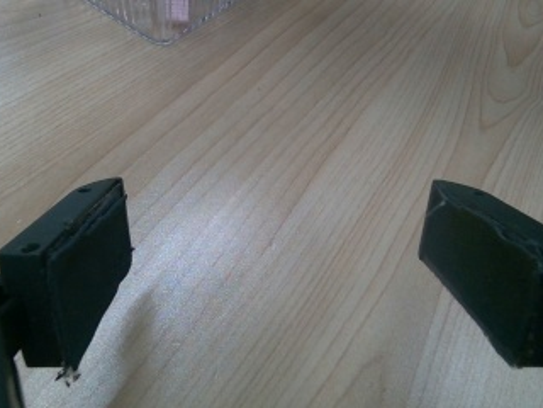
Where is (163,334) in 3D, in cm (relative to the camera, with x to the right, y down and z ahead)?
(-3.5, 4.3, 11.8)

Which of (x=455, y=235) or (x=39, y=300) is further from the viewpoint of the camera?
(x=455, y=235)

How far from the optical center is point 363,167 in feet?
0.56

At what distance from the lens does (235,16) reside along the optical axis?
0.697 ft

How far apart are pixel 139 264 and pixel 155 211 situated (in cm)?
2.2

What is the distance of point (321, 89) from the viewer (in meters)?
0.19

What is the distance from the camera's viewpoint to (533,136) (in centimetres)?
20.6

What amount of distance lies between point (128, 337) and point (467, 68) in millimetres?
236

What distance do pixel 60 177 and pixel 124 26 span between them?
9.8cm

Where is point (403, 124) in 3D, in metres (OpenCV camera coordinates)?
(0.067, -0.040, 0.191)

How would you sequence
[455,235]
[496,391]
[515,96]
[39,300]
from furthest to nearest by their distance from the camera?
[515,96]
[496,391]
[455,235]
[39,300]

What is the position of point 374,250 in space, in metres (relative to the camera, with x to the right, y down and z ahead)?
(0.041, 0.019, 0.150)

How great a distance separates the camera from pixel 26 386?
0.10 metres

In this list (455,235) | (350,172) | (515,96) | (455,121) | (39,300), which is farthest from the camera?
(515,96)

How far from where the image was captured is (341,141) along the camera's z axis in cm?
17.7

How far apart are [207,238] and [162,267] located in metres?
0.02

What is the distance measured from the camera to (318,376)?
12.1cm

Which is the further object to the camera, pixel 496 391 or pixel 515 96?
pixel 515 96

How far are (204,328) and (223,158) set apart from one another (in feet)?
0.23

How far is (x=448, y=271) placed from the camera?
0.09m

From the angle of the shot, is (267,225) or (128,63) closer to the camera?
(267,225)

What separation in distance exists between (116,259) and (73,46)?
5.48 inches

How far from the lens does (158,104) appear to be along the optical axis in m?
0.17
